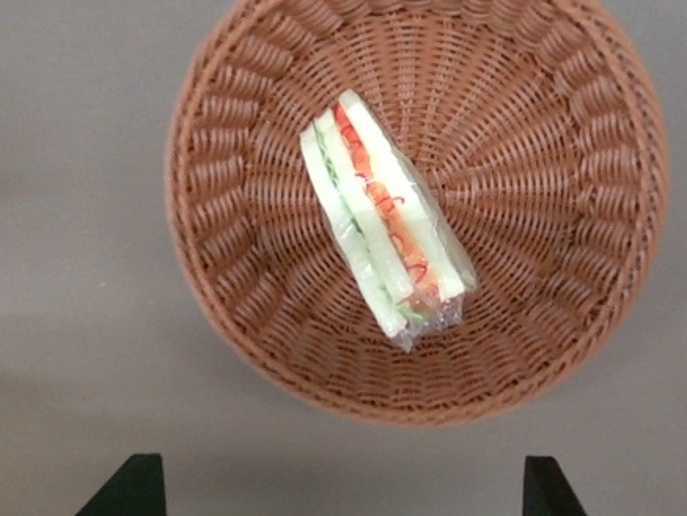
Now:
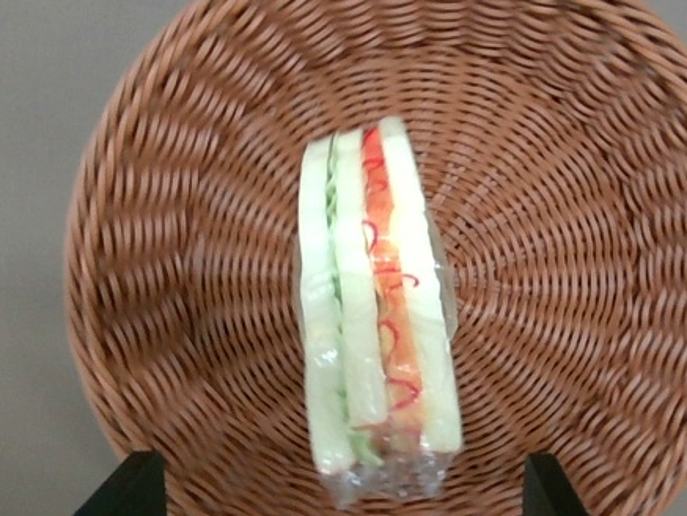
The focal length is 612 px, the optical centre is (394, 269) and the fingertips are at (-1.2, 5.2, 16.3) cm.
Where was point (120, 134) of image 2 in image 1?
[184, 154]
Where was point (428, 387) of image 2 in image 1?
[430, 262]
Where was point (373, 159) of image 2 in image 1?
[346, 127]
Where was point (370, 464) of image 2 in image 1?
[414, 320]
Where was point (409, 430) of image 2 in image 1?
[429, 292]
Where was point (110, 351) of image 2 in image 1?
[221, 295]
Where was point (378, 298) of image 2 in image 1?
[383, 221]
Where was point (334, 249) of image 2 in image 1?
[344, 201]
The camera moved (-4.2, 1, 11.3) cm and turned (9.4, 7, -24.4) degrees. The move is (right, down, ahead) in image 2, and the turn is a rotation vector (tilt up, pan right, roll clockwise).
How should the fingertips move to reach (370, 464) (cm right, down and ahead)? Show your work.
In image 1: (414, 320)
Lens distortion: small
Corrected for the turn = (414, 320) rotated by (-9.4, -7, 24.4) degrees = (295, 409)
Shift in x = 295 − 370 = -75 px
Pixels from centre = 295 − 394 = -99 px
Depth = (focal length × move right − pixels from centre × move ahead) ÷ shift = (612 × (-4.2) − (-99) × 11.3) ÷ (-75) = (-2570.4 − (-1118.7)) ÷ (-75) = -1451.7 ÷ (-75) = 19.4 cm
Right of the camera = (x − centre x) × depth ÷ focal length = (370 − 394) × 19.4 ÷ 612 = -0.8 cm
Down from the camera = (y − centre y) × depth ÷ focal length = (464 − 269) × 19.4 ÷ 612 = 6.2 cm
From the fingertips = (right, down, depth) − fingertips = (-0.8, 6.2, 19.4) − (-1.2, 5.2, 16.3) = (0.4, 1.0, 3.1) cm
Between the fingers? no
